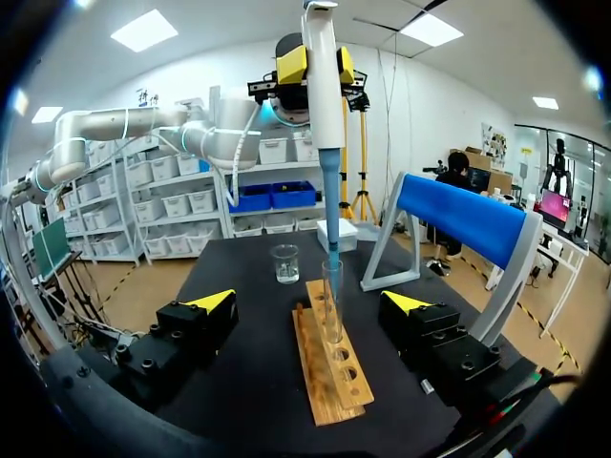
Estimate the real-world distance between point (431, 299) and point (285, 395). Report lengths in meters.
They're about 0.365 m apart.
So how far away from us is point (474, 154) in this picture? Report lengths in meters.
It's roughly 2.323 m from the lens.
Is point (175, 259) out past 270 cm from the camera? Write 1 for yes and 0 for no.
0
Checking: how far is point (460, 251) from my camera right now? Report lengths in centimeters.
Around 175.7 cm.
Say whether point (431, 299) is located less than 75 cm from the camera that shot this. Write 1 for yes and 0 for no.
1
